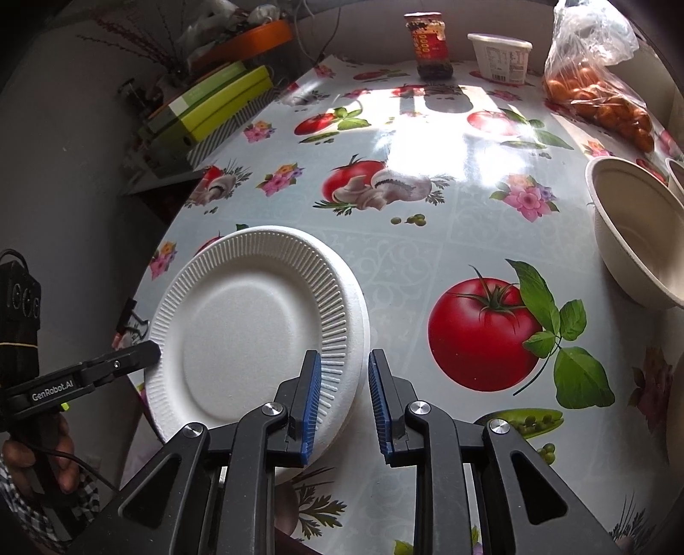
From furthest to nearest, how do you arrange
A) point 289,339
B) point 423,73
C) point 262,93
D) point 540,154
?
point 262,93 > point 423,73 > point 540,154 > point 289,339

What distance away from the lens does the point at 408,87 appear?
0.327 meters

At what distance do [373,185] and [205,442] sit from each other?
0.218 metres

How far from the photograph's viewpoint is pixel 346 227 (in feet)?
0.654

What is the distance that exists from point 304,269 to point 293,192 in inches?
5.04

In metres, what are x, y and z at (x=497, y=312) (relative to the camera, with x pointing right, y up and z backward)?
(0.089, -0.013, -0.131)

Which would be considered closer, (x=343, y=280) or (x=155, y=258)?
(x=343, y=280)

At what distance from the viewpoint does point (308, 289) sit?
15.2 cm

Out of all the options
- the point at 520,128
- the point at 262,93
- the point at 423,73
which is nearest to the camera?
the point at 520,128

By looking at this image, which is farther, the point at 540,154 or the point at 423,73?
the point at 423,73

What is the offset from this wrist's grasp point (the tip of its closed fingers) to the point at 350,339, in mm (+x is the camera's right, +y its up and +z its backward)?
(3, 13, 5)

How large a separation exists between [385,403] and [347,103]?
424mm

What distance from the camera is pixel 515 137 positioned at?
198mm

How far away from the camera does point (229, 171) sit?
33.1 centimetres

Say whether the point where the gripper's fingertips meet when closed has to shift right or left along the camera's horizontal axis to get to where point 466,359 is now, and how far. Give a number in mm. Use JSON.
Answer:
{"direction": "right", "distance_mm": 65}

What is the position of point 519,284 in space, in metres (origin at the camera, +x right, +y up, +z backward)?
(0.108, 0.003, -0.134)

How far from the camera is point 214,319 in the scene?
0.174 meters

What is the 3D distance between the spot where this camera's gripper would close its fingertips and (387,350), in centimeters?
2.8

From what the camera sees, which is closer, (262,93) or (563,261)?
(563,261)

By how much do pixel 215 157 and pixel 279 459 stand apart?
52.1cm

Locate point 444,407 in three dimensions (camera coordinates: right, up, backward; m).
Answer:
(0.052, -0.060, -0.117)

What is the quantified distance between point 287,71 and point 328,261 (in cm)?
74.2

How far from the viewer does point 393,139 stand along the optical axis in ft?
0.809

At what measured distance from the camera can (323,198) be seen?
0.227 m

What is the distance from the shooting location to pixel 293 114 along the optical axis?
1.252ft

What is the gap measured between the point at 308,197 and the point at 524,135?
0.247 m

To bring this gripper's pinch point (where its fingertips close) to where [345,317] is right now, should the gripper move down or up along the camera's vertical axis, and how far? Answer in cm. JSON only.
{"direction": "up", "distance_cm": 2.3}
